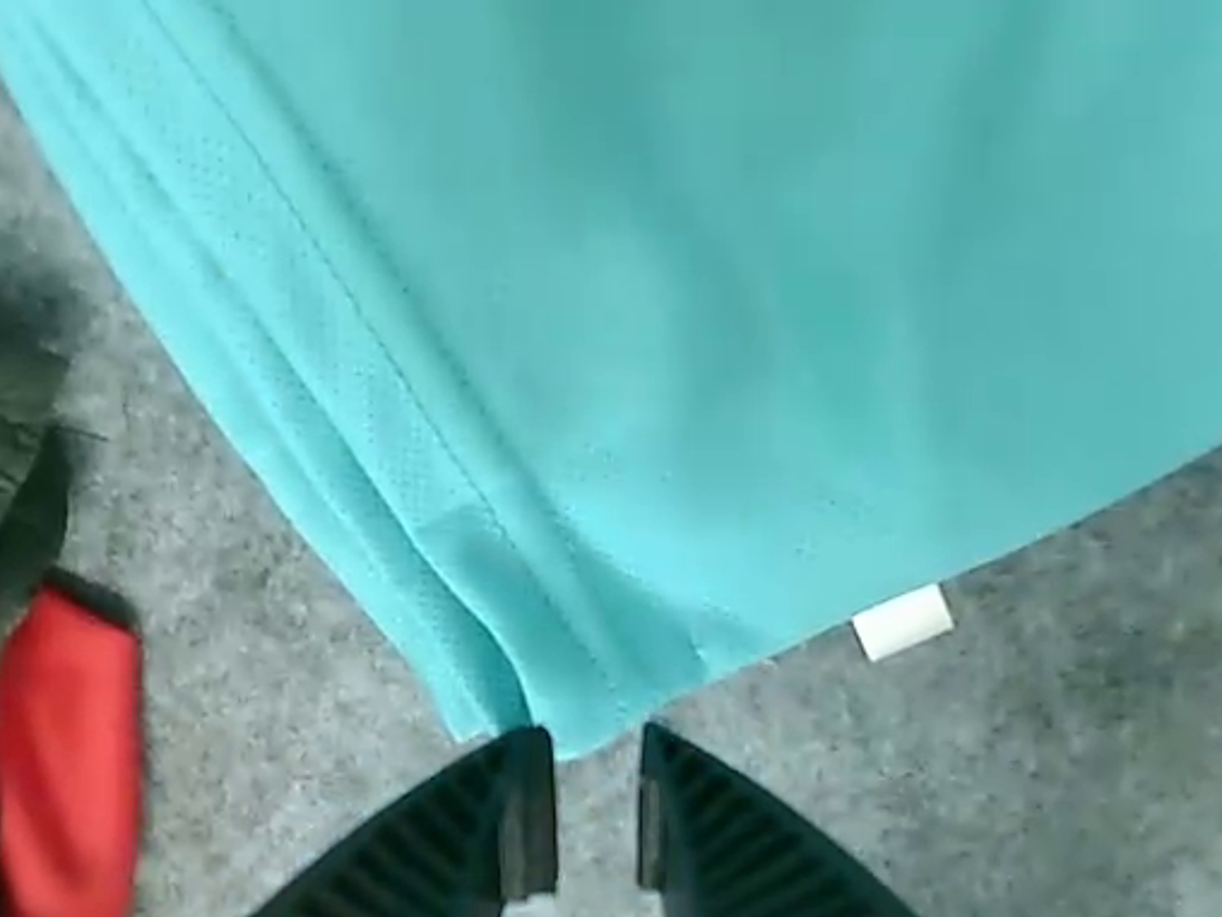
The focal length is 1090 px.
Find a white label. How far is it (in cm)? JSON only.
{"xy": [903, 622], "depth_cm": 16.7}
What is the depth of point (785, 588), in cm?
16.0
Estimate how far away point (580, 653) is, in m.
0.156
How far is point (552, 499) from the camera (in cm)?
15.3
